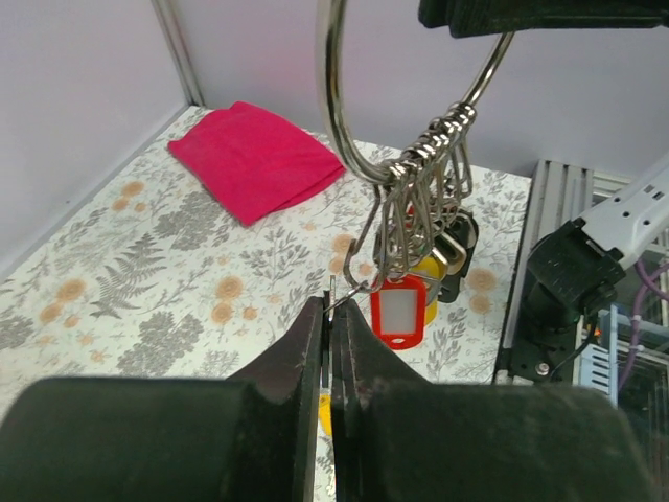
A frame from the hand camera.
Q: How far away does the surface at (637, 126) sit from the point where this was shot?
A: 61.9 centimetres
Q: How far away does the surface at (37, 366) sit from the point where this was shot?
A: 52.2 centimetres
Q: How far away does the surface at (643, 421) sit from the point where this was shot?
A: 44.5 centimetres
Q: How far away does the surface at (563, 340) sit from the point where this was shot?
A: 49.5 centimetres
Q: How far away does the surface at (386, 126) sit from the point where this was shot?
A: 78.1 centimetres
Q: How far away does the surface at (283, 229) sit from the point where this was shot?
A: 64.4 centimetres
